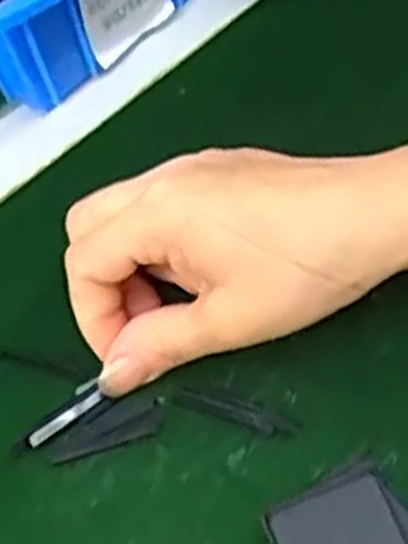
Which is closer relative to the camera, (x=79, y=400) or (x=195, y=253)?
(x=195, y=253)

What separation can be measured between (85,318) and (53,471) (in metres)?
0.053

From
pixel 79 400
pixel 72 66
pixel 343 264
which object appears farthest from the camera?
pixel 72 66

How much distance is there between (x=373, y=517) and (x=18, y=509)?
11.8 centimetres

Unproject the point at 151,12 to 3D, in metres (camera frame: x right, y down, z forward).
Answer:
(-0.025, -0.125, 0.433)

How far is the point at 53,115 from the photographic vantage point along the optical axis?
417mm

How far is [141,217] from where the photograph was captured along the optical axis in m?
0.299

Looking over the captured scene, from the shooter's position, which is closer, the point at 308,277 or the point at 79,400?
the point at 308,277

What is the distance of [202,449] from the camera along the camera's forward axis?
31.3 centimetres

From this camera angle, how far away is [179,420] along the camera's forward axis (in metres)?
0.320

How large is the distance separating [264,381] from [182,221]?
6.8 cm

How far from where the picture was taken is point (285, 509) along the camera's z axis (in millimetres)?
291

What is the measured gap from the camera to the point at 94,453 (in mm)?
319

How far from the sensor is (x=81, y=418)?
12.84 inches

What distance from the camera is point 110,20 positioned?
41.4cm

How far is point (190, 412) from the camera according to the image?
0.320m

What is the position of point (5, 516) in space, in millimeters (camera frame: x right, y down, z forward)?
(-65, 81, 310)

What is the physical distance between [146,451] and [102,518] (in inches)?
1.02

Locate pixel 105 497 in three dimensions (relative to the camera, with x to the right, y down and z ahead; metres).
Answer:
(-0.032, 0.075, 0.309)

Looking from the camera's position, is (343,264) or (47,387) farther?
(47,387)

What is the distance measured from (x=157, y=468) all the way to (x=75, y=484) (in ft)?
0.093

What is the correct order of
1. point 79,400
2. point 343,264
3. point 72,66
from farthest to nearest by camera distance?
1. point 72,66
2. point 79,400
3. point 343,264

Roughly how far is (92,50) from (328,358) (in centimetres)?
18.8
